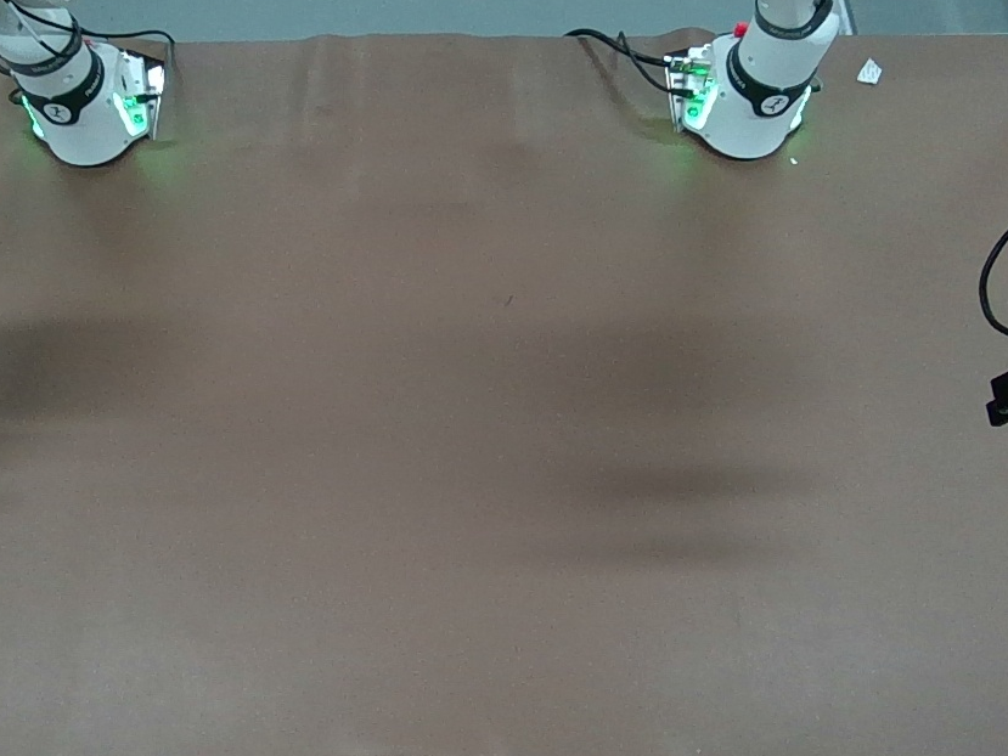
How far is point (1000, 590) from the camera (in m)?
1.035
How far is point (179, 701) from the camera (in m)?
1.006
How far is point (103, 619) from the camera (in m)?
1.045
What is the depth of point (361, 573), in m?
1.057
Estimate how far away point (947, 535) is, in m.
1.060
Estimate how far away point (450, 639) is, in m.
1.027
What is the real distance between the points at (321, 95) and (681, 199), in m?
0.605
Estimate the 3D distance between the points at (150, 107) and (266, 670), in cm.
92.0
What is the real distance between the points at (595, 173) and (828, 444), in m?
0.538
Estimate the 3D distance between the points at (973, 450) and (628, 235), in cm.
56.1
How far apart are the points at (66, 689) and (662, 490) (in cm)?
81.6
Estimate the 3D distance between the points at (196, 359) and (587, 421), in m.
0.573
